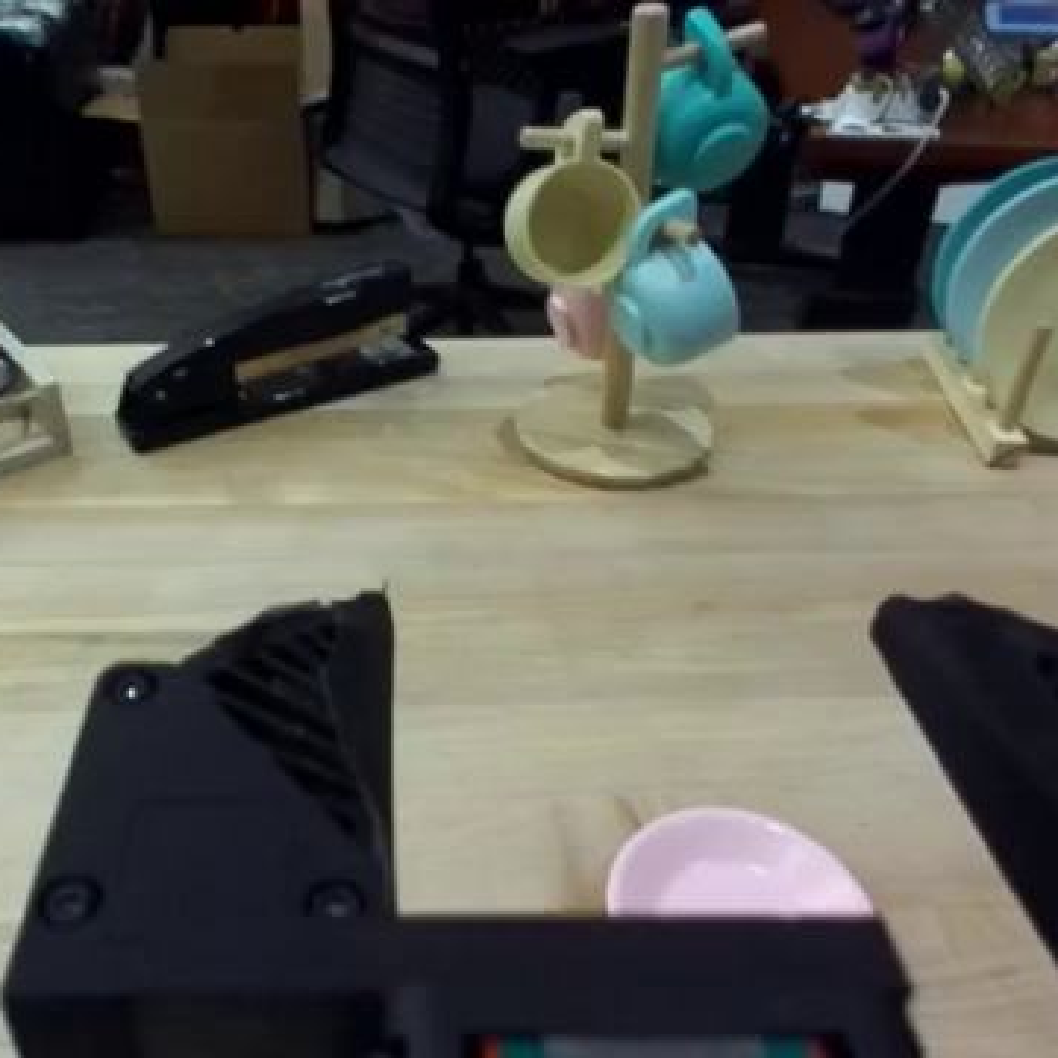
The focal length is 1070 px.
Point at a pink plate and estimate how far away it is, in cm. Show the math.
Location: (718, 862)
Edge pixels: (615, 862), (839, 862)
Span in the image = 839 - 615 = 224 px
Actual span ~ 6.9 cm
Distance from the camera = focal length * actual span / span in the image = 1070 * 6.9 / 224 = 33.0 cm
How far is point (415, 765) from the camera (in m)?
0.382
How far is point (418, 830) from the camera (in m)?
0.359
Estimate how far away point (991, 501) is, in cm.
51.0
